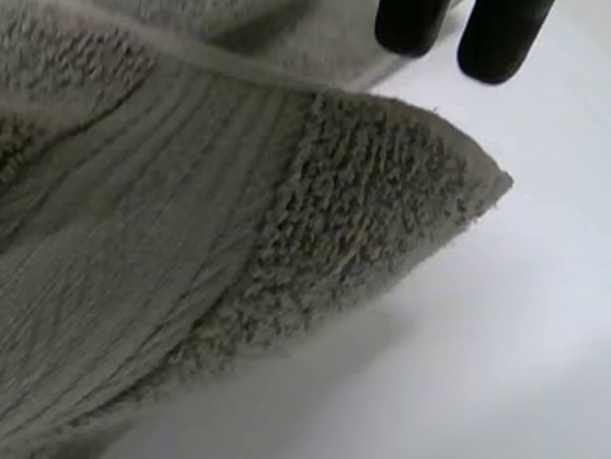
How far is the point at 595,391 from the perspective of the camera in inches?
10.81

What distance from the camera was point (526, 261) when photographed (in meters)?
0.30

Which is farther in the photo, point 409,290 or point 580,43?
point 580,43

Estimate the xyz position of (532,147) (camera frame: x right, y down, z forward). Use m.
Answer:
(0.105, -0.039, 0.362)

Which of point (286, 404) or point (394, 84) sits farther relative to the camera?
point (394, 84)

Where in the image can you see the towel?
[78,283]

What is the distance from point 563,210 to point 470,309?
9.1 centimetres

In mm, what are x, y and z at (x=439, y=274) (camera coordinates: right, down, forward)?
(48, 16, 279)

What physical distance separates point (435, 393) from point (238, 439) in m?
0.07

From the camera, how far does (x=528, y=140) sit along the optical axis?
1.199ft

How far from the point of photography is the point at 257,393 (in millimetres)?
216

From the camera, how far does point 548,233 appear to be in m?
0.32

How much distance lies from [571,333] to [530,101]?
0.15 meters

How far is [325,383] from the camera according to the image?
22.8cm

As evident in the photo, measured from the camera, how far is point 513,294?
0.29m

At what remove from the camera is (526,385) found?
26.2cm
